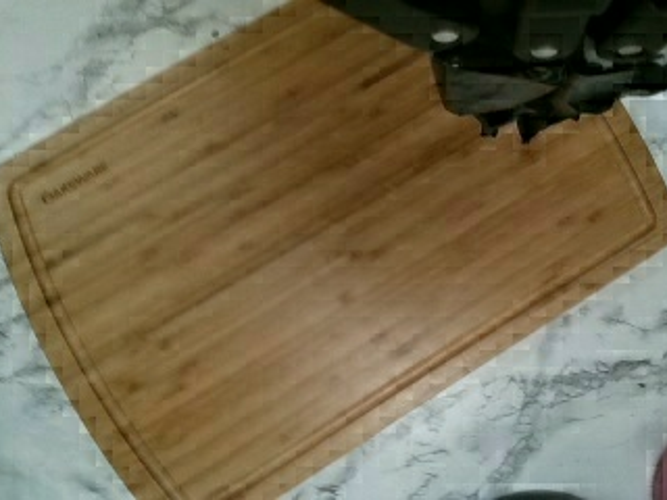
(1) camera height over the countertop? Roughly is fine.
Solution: The lens's height over the countertop is 44 cm.
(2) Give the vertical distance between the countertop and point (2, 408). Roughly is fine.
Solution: Relative to the countertop, the height of point (2, 408) is 0 cm.
